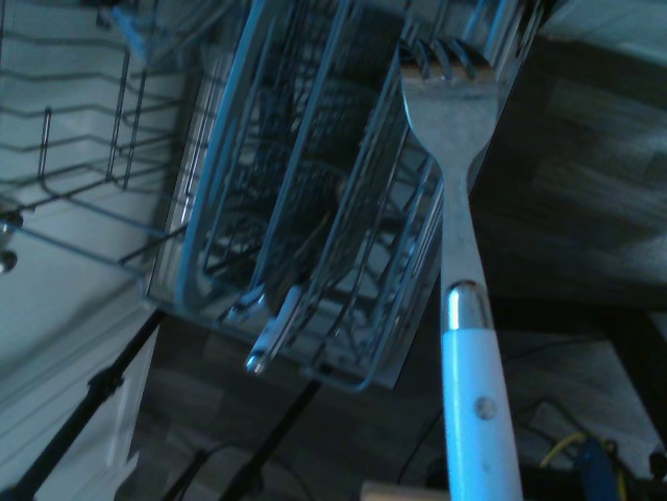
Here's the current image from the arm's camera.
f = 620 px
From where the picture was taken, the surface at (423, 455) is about one hundred thirty-eight centimetres away.
